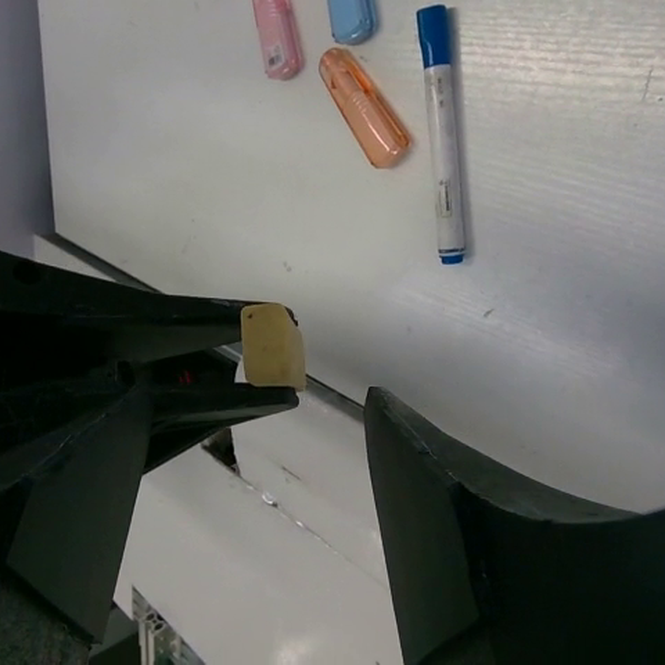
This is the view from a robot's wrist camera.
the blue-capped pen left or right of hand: Right.
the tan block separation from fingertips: 19 mm.
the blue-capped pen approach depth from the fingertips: 205 mm.
